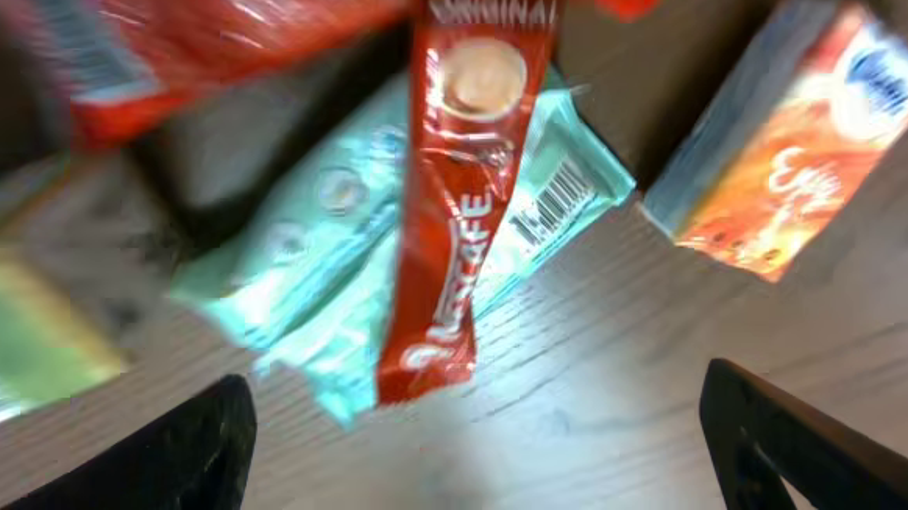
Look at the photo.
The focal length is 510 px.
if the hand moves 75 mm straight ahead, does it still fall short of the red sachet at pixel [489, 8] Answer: No.
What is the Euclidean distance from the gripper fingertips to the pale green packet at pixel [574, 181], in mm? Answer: About 77 mm.
